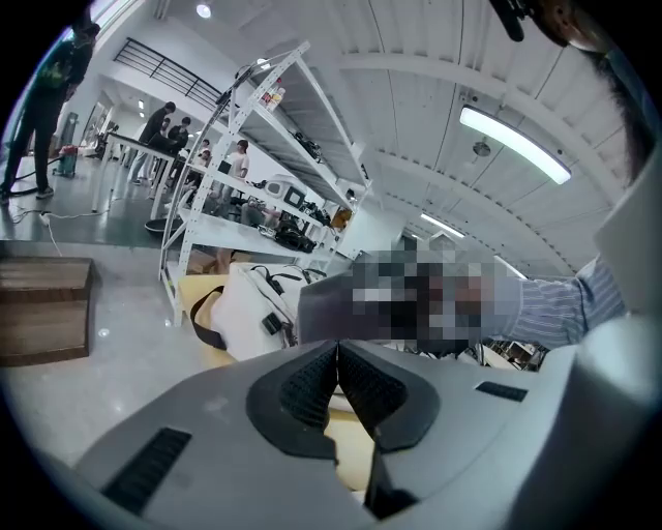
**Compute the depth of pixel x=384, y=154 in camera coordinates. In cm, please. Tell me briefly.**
The distance between the lens and pixel x=384, y=154 is 269.6 cm.

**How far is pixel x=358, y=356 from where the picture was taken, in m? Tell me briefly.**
The camera is separated from pixel x=358, y=356 by 0.084 m.

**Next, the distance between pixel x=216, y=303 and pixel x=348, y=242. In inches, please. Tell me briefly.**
Between pixel x=216, y=303 and pixel x=348, y=242, the distance is 199.0 in.

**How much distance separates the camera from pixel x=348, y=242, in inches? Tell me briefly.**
From where the picture was taken, pixel x=348, y=242 is about 205.0 in away.

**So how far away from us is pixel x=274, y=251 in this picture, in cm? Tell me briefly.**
Pixel x=274, y=251 has a depth from the camera of 134.4 cm.

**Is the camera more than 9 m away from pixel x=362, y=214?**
No.

